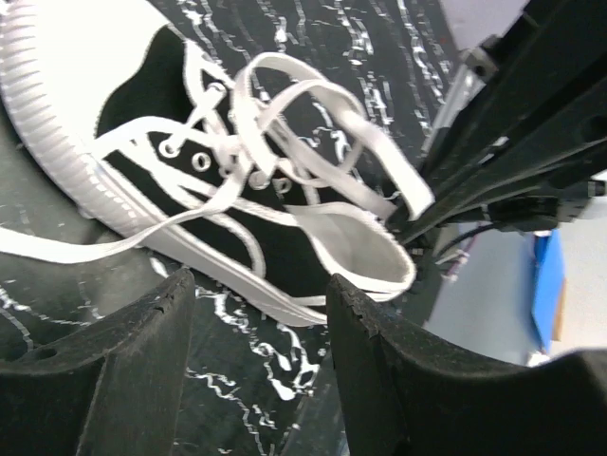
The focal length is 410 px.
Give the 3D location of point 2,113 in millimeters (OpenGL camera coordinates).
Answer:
(-124, 47, -157)

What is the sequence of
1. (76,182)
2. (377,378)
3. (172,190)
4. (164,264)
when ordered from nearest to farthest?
(377,378)
(76,182)
(172,190)
(164,264)

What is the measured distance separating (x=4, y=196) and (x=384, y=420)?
16.6cm

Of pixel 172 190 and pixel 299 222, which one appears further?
pixel 299 222

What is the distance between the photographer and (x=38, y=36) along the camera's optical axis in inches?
5.72

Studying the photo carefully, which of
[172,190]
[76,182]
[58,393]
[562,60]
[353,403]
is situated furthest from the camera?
[172,190]

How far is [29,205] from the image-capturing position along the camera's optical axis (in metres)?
0.164

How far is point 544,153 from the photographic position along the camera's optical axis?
0.155 m

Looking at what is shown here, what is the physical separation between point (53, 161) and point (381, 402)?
0.152 meters

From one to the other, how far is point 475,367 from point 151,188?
0.499 feet

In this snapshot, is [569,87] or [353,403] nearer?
[353,403]

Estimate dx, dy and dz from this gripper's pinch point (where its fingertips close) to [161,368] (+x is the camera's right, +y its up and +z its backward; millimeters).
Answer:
(-18, -15, 52)

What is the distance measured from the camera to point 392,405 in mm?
73

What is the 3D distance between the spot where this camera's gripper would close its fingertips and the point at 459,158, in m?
0.095

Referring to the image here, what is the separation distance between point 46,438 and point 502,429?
0.056 m

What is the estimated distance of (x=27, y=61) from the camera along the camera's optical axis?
144 millimetres

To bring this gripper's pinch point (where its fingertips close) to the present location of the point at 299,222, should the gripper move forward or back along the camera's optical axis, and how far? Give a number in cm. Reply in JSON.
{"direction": "forward", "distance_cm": 7.7}

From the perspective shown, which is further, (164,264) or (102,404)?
(164,264)

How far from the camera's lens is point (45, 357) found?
68 millimetres

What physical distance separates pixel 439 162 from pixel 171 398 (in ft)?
0.462

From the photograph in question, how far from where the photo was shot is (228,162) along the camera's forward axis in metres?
0.206

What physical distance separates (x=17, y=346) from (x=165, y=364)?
10.6 centimetres

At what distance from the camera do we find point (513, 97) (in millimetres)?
151

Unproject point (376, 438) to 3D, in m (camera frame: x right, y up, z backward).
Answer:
(0.014, -0.042, -0.082)

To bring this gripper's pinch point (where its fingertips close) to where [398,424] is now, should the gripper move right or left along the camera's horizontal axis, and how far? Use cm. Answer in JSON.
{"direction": "right", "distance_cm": 3.2}

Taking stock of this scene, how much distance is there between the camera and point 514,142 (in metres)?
0.162

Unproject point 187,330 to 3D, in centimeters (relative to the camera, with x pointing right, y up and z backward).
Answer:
(-3.8, -3.3, -13.0)
